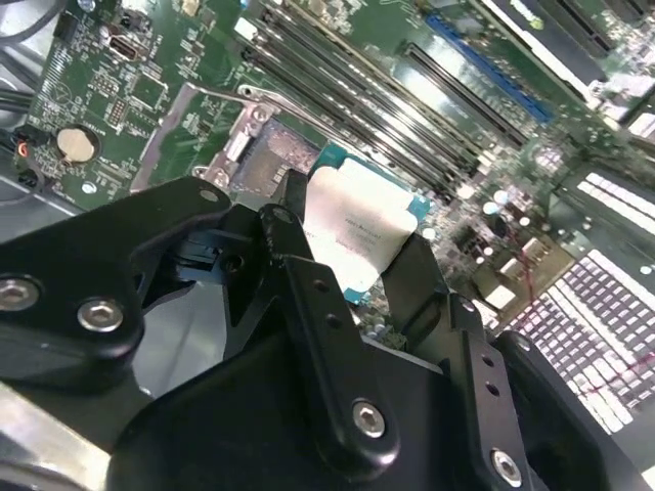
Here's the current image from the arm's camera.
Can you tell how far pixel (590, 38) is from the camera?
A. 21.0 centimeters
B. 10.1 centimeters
A. 21.0 centimeters
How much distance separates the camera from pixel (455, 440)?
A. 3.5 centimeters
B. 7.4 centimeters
B. 7.4 centimeters
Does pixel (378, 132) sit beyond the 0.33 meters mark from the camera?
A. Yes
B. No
B. No
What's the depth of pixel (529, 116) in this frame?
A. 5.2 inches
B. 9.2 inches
B. 9.2 inches
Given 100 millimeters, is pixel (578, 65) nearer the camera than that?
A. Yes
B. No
B. No
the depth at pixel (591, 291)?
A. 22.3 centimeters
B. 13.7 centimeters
A. 22.3 centimeters
